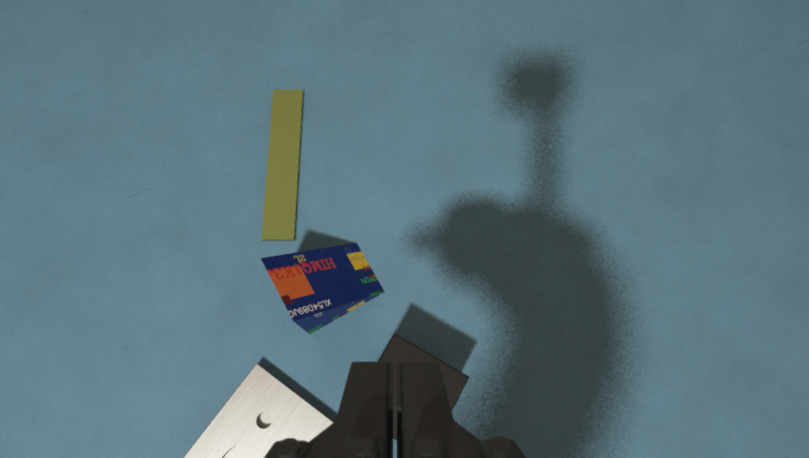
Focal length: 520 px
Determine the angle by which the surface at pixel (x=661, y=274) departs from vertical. 90 degrees
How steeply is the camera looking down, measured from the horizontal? 73 degrees
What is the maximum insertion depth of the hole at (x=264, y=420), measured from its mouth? 0.6 cm
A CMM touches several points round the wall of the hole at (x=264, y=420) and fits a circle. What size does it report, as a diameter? 1.0 cm
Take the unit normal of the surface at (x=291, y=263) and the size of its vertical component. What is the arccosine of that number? 50 degrees
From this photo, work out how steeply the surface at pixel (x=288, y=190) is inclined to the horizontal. 0 degrees
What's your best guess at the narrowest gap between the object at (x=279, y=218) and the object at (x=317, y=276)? 2.4 cm
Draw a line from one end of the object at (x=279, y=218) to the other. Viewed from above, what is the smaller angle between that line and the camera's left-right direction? 90 degrees
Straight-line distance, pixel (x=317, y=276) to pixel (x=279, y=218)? 7.5 cm
